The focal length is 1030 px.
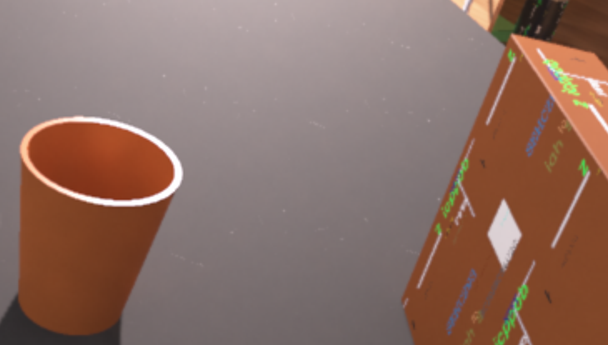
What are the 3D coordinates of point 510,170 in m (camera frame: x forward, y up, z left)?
(0.561, 0.001, -0.113)

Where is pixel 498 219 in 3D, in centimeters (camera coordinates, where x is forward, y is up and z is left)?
(56.5, -2.6, -10.7)

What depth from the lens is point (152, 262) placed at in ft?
2.128

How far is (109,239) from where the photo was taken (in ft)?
1.742

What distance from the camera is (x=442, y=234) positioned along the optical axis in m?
0.641

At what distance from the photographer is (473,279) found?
0.582 meters

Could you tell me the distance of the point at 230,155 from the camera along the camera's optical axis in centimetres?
79.1

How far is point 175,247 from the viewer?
66.9 cm

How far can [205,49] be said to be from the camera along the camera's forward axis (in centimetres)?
94.5

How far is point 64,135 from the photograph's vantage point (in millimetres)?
575

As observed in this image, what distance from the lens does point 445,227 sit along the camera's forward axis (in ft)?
2.091
